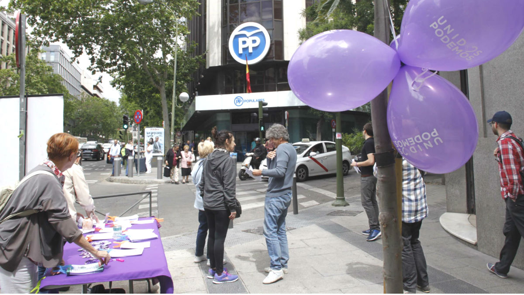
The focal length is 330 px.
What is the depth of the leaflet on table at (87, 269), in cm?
241.2
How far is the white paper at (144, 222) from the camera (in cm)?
390.6
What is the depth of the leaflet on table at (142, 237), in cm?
327.3
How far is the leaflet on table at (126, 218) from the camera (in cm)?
407.0
